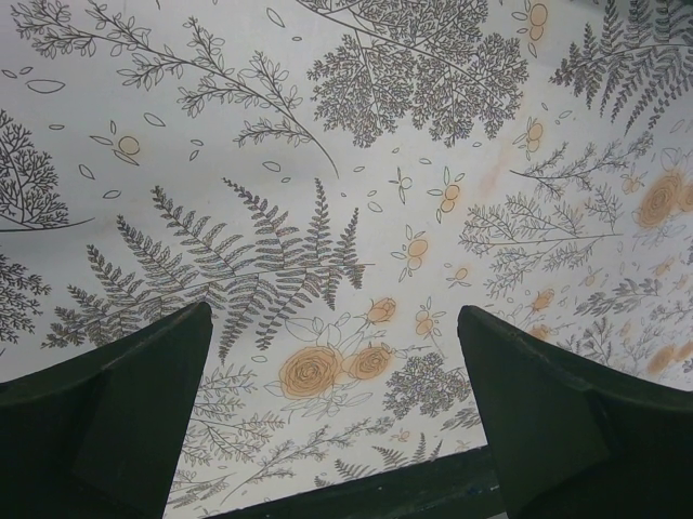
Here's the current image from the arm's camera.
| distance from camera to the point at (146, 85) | 160 mm |
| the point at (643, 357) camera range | 427 mm |
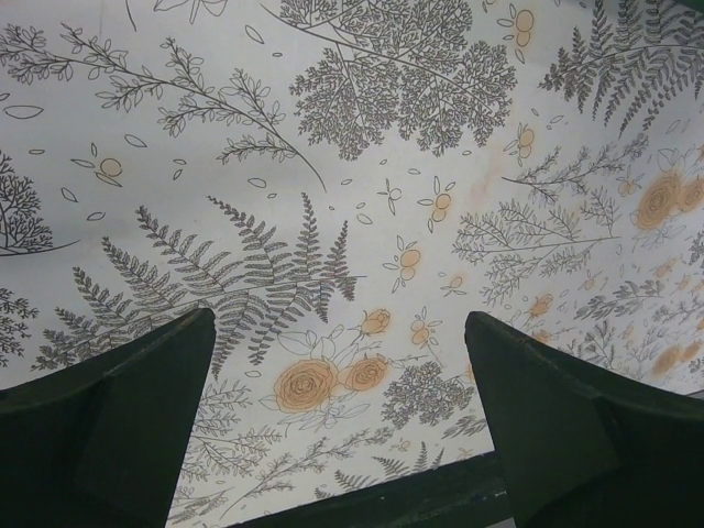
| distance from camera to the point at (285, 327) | 236 mm |
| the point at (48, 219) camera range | 168 mm |
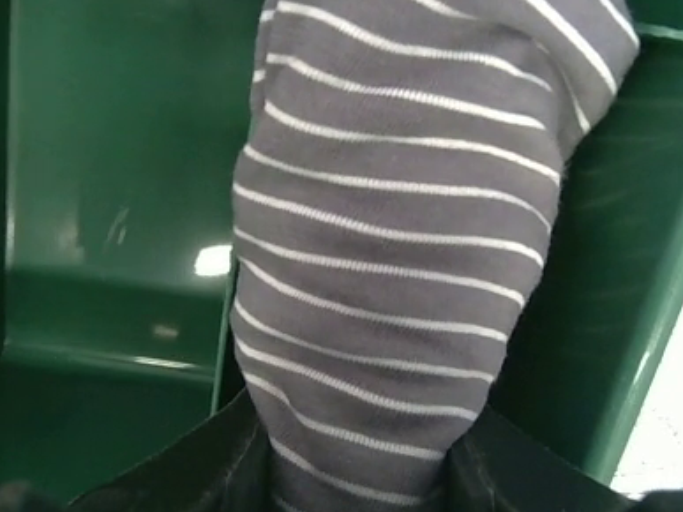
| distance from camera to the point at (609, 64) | 96 mm |
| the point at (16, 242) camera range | 182 mm |
